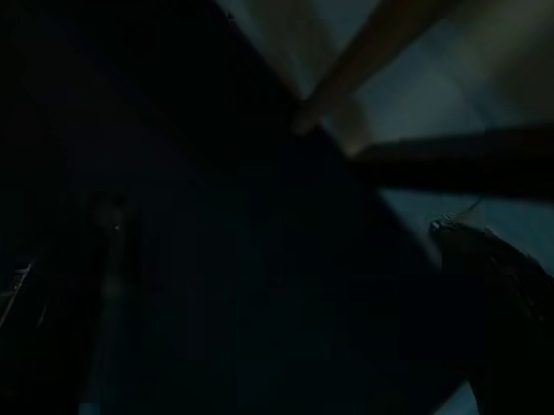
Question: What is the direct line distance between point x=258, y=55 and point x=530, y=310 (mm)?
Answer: I get 641 millimeters.

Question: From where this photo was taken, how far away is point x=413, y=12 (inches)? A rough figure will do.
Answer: Approximately 15 inches.

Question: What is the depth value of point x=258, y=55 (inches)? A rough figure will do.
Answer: Depth: 27 inches.

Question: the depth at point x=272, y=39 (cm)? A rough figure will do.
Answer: It's roughly 69 centimeters from the lens.

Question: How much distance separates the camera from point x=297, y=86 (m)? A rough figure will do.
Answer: Maybe 0.70 meters.

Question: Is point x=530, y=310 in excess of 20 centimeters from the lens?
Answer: no

